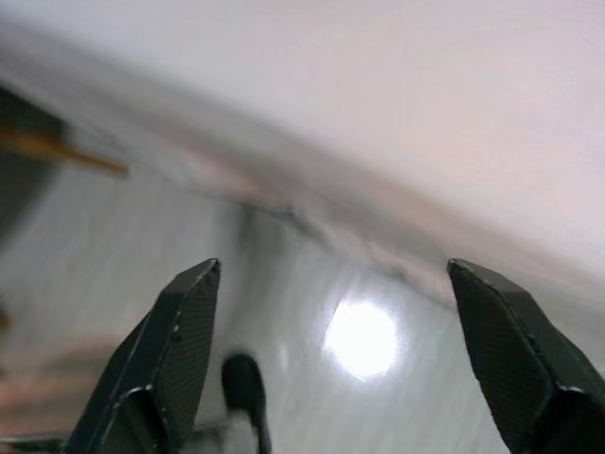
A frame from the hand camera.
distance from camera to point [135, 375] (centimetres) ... 6.7
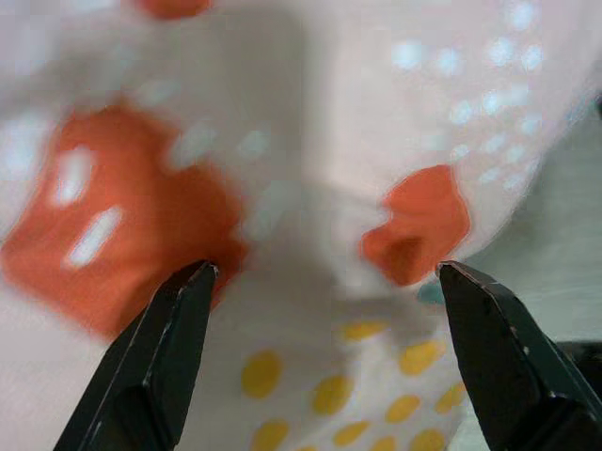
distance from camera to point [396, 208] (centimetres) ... 13.2
